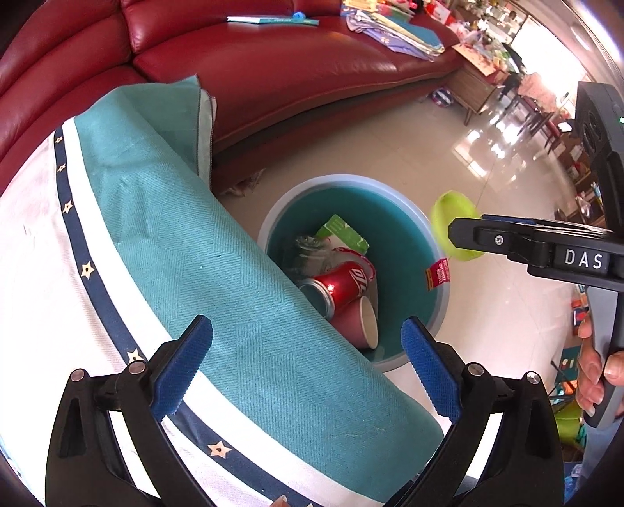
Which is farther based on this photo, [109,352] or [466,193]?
[466,193]

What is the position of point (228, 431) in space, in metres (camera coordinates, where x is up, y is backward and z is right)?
(-0.123, -0.125, -0.053)

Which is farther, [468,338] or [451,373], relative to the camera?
[468,338]

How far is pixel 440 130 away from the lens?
3.791 feet

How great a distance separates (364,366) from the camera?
0.520 ft

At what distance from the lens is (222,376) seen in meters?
0.14

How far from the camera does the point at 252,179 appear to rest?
73.4cm

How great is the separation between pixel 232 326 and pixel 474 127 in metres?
2.11

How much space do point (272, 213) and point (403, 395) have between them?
0.708 ft

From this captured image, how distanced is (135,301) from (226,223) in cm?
9.6

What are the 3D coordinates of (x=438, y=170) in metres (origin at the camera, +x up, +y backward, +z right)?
(0.407, -0.990, 0.655)

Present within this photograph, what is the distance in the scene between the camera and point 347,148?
905 millimetres

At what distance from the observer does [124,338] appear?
0.13m

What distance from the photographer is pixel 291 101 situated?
453mm

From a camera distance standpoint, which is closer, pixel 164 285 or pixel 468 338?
pixel 164 285

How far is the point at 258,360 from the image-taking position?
0.15m

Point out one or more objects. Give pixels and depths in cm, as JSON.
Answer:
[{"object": "cloth-covered table", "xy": [218, 281], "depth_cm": 16.3}]

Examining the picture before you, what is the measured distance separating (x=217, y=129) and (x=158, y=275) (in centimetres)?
33.4
